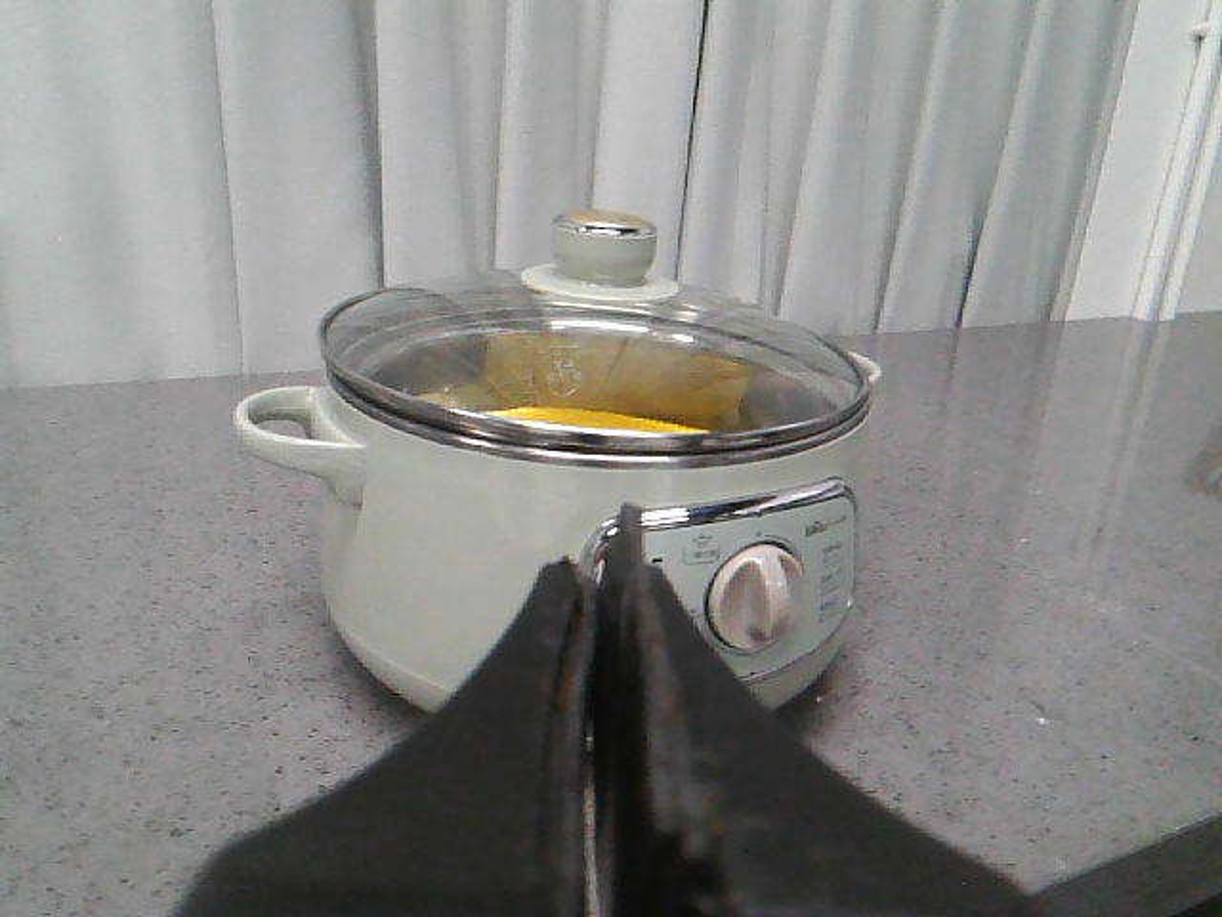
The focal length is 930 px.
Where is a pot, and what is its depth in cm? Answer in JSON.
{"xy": [485, 421], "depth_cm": 31.8}
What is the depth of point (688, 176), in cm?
89.7
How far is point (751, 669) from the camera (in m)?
0.341
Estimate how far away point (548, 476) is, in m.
0.313
